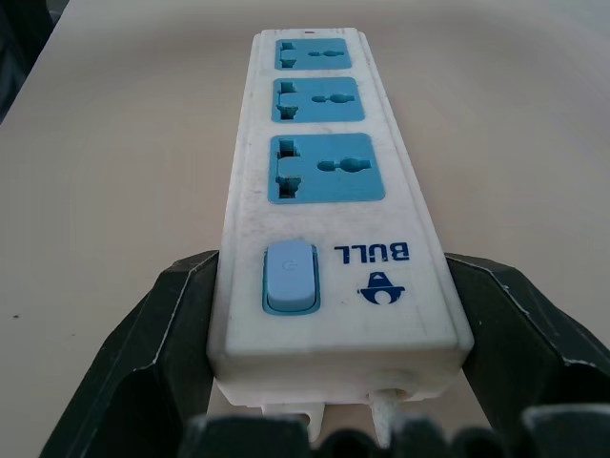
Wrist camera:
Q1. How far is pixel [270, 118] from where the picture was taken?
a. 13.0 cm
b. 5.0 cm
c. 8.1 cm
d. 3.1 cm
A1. a

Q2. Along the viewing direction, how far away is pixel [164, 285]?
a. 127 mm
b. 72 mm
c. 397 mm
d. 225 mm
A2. b

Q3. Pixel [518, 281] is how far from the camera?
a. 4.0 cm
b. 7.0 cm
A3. b

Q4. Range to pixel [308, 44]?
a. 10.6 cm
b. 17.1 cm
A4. b

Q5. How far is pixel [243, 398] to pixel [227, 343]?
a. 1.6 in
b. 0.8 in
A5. b

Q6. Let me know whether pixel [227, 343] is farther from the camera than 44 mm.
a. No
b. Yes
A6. b

